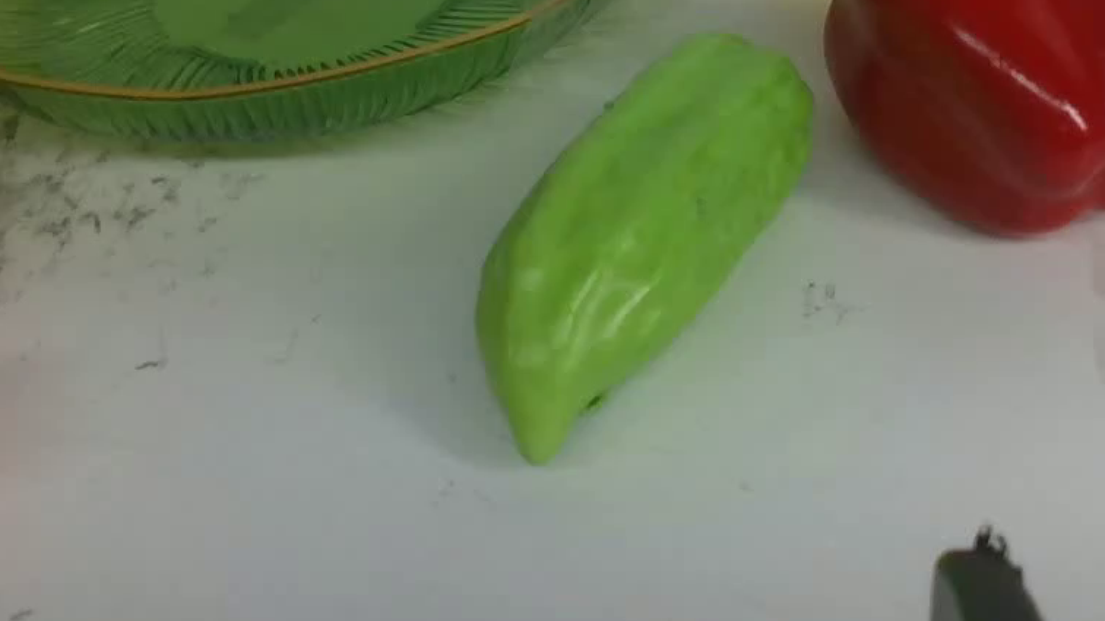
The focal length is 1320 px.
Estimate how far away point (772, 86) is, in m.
0.31
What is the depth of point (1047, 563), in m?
0.26
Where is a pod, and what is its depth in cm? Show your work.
Position in the image: (638, 231)
Endpoints: (554, 162), (705, 304)
Apparent size = sqrt((705 - 554)^2 + (304 - 162)^2) = 207 px
True size ≈ 4.5 cm
Distance from the camera = focal length * true size / apparent size = 1320 * 4.5 / 207 = 28.7 cm
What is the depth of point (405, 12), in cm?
42.4
